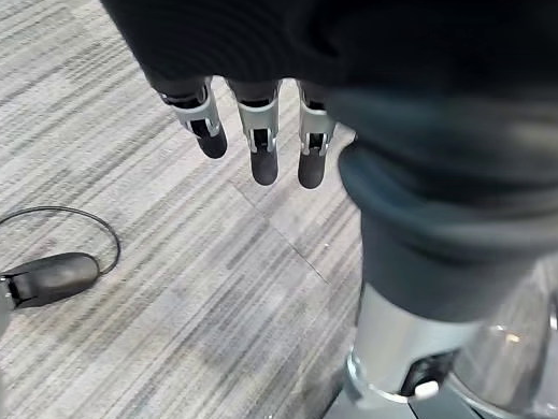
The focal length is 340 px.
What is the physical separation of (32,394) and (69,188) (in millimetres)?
313

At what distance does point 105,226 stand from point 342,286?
1.532 ft

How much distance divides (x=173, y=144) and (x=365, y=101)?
62.4 centimetres

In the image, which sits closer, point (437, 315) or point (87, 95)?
point (437, 315)

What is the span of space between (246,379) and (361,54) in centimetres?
64.2

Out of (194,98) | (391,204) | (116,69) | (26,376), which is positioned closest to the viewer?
(391,204)

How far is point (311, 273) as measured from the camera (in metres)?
0.689

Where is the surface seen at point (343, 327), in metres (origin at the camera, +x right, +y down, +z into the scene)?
(0.138, 0.252, 0.695)

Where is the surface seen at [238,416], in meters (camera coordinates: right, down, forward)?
(-0.073, 0.369, 0.577)

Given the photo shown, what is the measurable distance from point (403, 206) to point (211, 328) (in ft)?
1.929

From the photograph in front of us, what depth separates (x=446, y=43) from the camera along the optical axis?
0.146ft

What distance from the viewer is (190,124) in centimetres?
15.7

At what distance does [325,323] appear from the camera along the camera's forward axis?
0.679m

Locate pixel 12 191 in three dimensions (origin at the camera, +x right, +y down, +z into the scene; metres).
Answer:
(-0.406, -0.025, 0.542)

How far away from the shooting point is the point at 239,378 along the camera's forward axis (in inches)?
23.26

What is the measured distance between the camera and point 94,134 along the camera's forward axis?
0.597 m

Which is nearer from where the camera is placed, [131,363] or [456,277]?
[456,277]

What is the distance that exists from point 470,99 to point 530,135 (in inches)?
0.42

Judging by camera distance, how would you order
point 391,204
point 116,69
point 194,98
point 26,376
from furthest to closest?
point 116,69
point 26,376
point 194,98
point 391,204

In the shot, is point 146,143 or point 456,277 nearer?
point 456,277

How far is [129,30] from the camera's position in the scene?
6.7 centimetres

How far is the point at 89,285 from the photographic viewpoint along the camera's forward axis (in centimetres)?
54.2

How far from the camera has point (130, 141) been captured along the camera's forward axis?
614 millimetres
